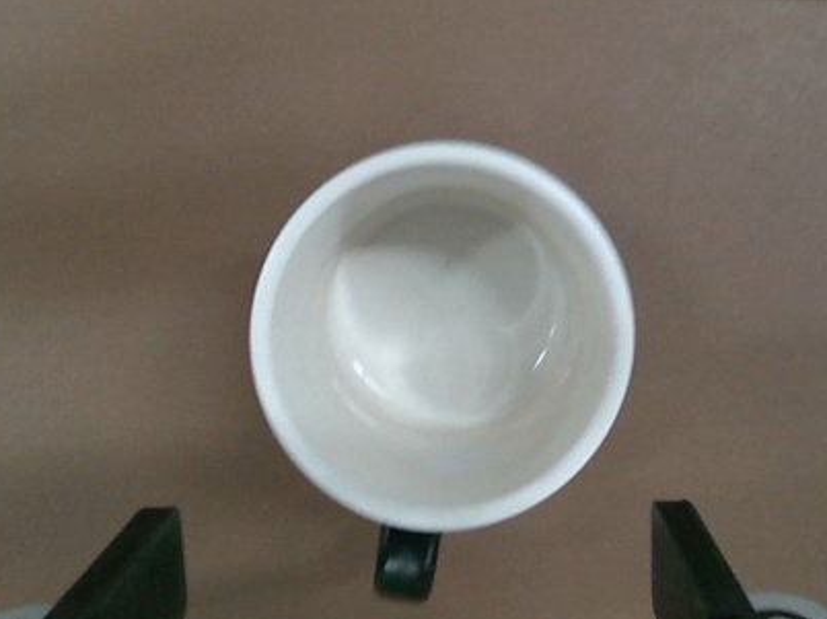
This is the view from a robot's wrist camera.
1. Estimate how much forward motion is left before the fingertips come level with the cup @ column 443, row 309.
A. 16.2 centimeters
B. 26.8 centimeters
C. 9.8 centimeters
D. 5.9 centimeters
C
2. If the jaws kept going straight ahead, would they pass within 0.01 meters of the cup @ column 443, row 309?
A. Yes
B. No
B
